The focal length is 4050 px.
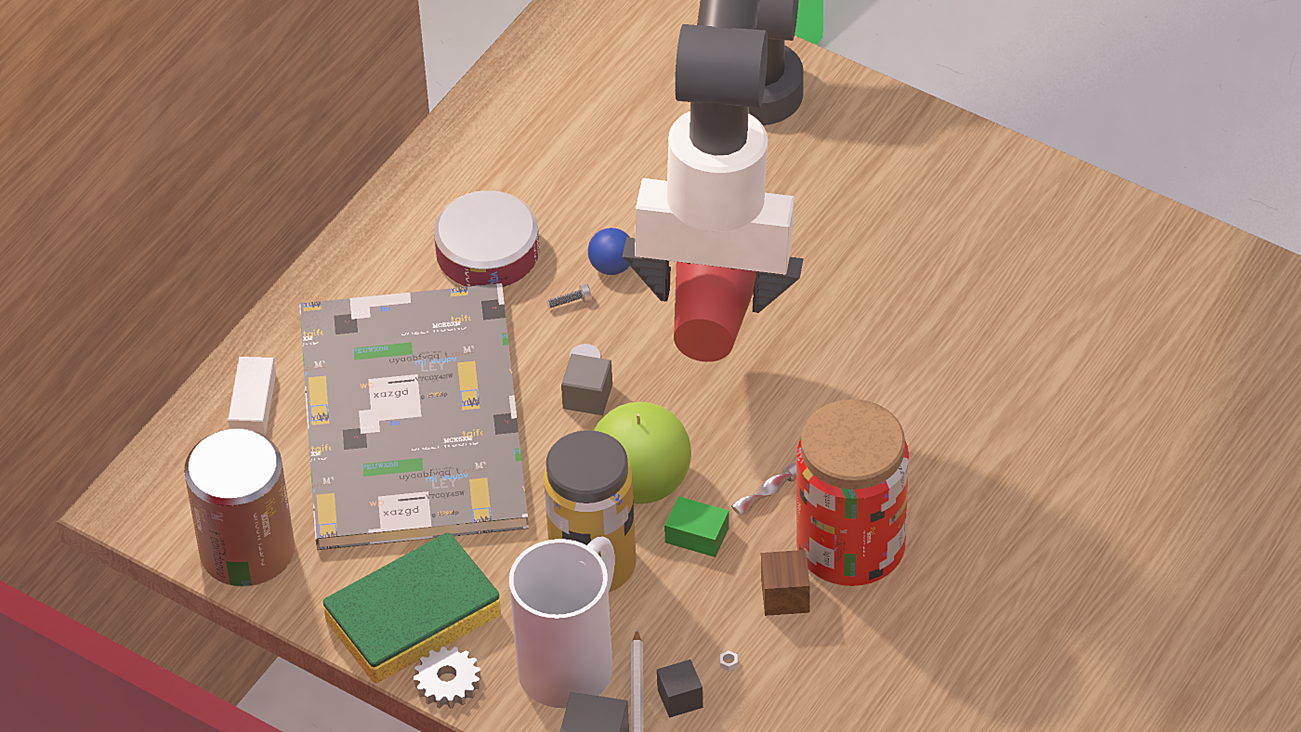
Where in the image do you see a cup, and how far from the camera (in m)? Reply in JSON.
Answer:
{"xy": [710, 308], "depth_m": 3.129}

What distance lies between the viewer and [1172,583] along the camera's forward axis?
309.7cm

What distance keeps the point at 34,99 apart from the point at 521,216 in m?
0.404

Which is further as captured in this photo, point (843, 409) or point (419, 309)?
point (419, 309)

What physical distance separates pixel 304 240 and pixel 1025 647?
0.997 metres

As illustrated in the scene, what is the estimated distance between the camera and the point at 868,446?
9.902ft

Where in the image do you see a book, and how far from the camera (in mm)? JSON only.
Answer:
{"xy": [411, 417], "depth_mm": 3202}

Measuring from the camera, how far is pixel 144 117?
11.259 feet

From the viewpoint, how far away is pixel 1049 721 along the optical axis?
9.903 ft

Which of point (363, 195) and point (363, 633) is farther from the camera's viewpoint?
point (363, 195)

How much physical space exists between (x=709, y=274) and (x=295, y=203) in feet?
2.295

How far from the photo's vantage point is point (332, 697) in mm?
4076

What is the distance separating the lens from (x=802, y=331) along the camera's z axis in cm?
326.8

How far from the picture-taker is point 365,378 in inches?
127.10

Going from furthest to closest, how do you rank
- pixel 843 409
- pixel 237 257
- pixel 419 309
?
pixel 237 257
pixel 419 309
pixel 843 409

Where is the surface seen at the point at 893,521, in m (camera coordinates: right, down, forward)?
(0.183, 0.117, 3.055)

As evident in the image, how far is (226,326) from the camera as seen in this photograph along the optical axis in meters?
3.717

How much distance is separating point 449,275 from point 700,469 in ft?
0.933

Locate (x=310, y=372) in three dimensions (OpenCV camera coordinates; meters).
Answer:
(-0.271, 0.006, 3.234)
